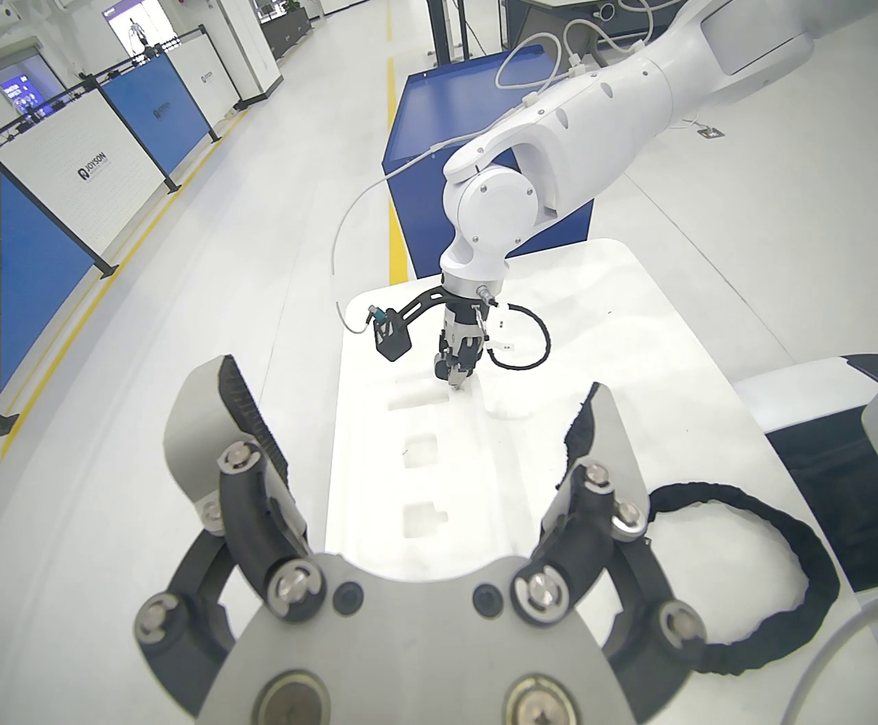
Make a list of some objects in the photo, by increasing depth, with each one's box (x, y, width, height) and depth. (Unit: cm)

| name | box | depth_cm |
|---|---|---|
| blue partition panel | [383, 46, 210, 231] | 79.1 |
| blue partition panel | [103, 55, 106, 119] | 323.2 |
| white partition panel | [167, 34, 73, 93] | 392.6 |
| black planter box | [261, 8, 50, 52] | 514.5 |

